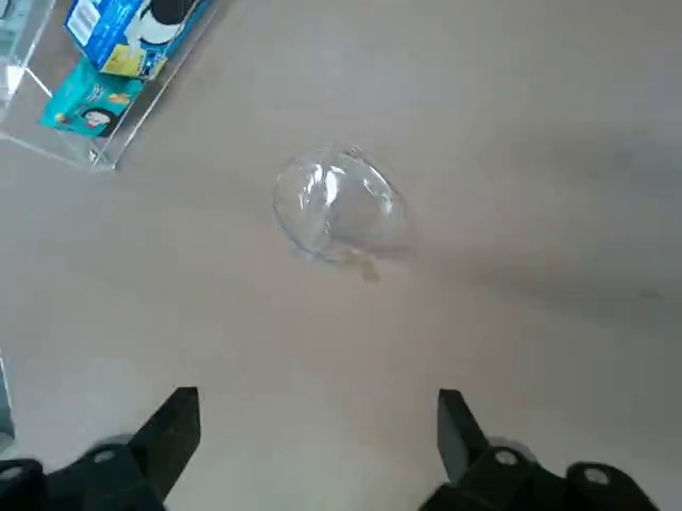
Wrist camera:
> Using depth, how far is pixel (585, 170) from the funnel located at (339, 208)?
~215 millimeters
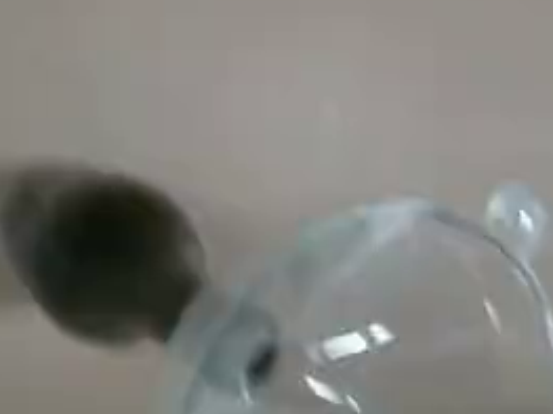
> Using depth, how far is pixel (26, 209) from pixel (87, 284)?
~160 millimeters
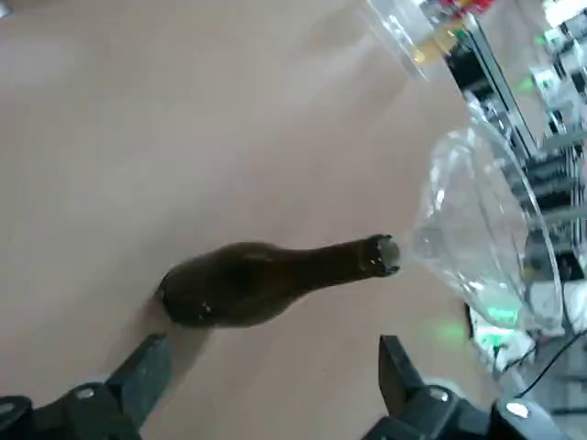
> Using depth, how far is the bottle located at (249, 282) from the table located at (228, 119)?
~320 millimeters
